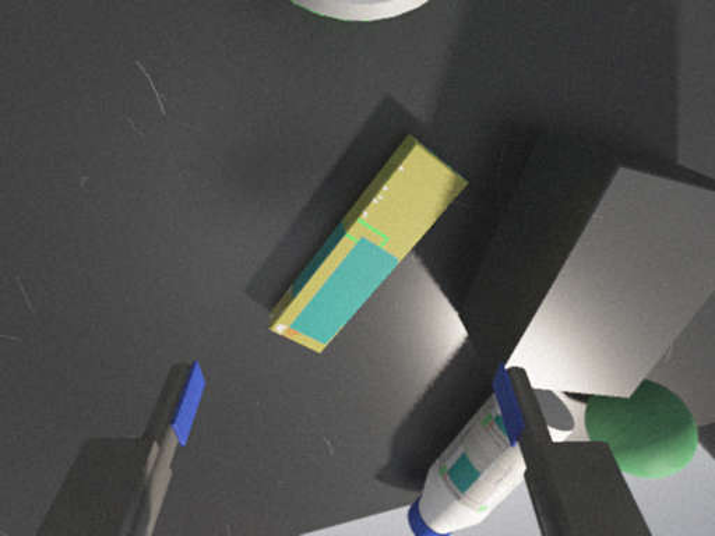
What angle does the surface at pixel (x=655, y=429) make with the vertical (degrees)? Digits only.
38
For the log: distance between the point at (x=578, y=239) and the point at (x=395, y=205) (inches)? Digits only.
2.8
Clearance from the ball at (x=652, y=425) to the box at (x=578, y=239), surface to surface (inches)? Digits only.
1.6
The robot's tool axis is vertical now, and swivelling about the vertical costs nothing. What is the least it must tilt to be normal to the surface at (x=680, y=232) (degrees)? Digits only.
0
